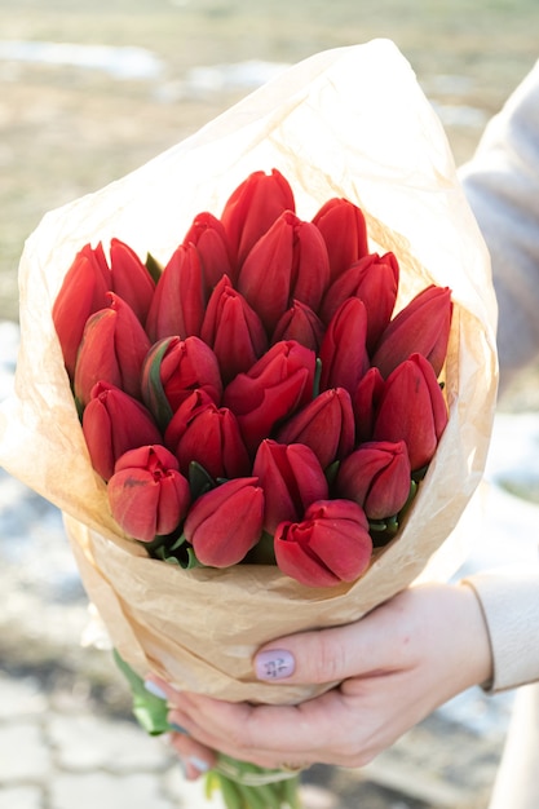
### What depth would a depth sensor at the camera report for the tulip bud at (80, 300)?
approx. 842 millimetres

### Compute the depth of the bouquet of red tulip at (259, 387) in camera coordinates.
approx. 805 millimetres

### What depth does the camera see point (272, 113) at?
approx. 876 millimetres

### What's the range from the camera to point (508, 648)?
approx. 973 millimetres

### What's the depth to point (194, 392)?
approx. 796 millimetres

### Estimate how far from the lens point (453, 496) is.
approx. 849 millimetres

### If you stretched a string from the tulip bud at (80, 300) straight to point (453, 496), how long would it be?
approx. 210 millimetres

